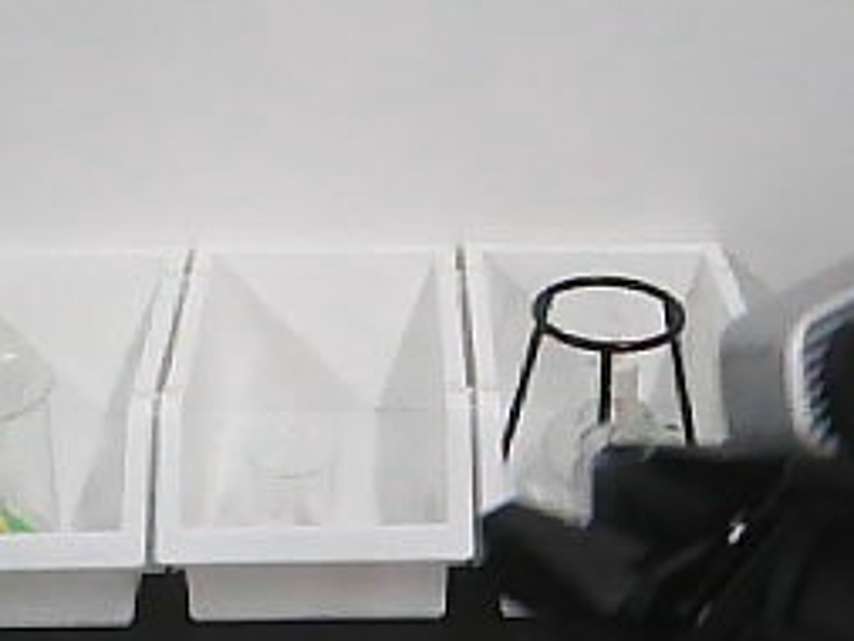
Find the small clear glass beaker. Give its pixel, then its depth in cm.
(291, 497), 92.6 cm
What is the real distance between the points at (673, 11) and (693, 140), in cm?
7.9
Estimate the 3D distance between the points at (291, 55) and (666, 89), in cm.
21.5
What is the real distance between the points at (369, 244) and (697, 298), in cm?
19.6
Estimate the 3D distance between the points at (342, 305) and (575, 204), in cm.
15.1
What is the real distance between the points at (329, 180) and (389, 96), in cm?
6.2
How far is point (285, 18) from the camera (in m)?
0.93
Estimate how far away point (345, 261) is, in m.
0.99
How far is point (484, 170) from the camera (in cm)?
97.3
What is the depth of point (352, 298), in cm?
99.1
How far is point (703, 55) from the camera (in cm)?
94.1
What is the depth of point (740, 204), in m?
0.98
